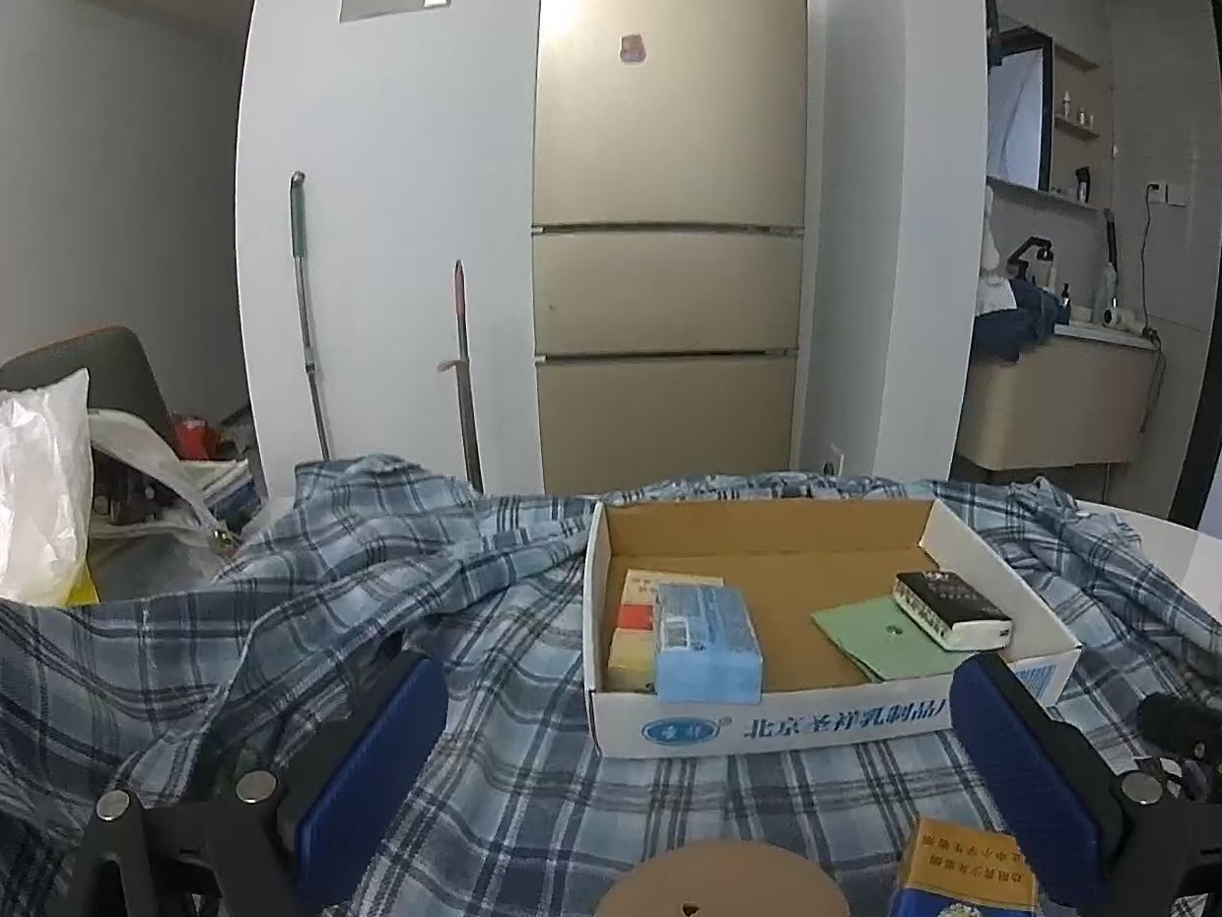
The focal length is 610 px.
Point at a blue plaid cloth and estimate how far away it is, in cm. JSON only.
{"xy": [504, 603], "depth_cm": 34.3}
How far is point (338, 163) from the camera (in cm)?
126.3
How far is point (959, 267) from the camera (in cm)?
129.4
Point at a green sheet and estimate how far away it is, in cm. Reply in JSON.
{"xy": [882, 640], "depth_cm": 32.1}
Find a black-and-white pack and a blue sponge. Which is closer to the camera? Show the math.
Black-and-white pack: at (952, 609), depth ≈ 31.4 cm
Blue sponge: at (705, 640), depth ≈ 23.7 cm
Compare the depths: 23.7 < 31.4
Answer: blue sponge
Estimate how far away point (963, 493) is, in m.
0.456
